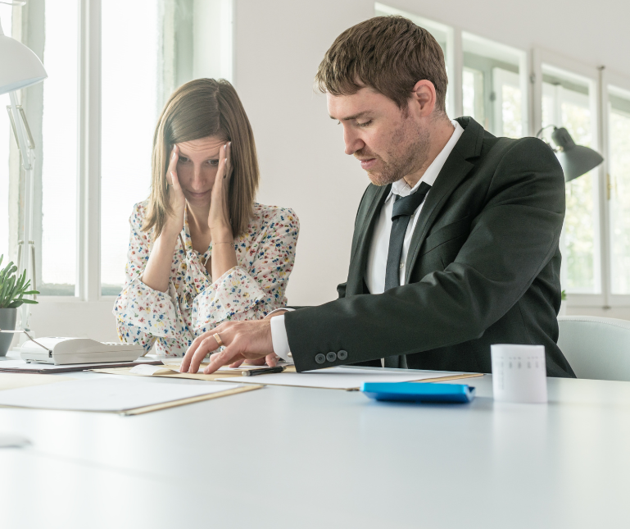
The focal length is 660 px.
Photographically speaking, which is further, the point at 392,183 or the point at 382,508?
the point at 392,183

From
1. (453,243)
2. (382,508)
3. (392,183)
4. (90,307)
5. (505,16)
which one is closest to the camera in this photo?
(382,508)

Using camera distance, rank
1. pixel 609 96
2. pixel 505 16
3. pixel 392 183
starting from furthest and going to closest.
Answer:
pixel 609 96
pixel 505 16
pixel 392 183

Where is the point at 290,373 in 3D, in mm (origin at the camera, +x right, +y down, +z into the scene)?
(-41, 181, 1095)

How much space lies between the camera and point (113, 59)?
2.43 meters

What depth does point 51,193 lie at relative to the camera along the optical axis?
88.4 inches

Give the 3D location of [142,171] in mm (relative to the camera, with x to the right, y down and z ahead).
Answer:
(-644, -346, 2479)

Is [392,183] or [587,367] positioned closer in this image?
[587,367]

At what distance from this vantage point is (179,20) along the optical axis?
2.68 meters

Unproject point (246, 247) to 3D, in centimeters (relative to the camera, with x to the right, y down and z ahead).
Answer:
(-19, -5, 186)

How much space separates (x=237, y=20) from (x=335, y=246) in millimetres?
1013

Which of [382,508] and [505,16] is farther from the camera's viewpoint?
[505,16]

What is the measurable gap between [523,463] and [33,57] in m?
1.60

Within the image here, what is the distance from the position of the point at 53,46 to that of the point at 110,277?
0.82 m

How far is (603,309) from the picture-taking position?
13.9ft

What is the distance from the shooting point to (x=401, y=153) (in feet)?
5.07

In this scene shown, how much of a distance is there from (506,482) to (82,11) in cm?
239

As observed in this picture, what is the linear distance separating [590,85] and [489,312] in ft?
12.4

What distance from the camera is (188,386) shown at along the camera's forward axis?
84cm

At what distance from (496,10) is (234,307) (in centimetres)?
285

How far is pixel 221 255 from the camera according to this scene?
175 centimetres

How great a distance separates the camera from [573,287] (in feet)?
13.7

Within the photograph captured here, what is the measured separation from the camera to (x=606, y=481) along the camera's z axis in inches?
14.9
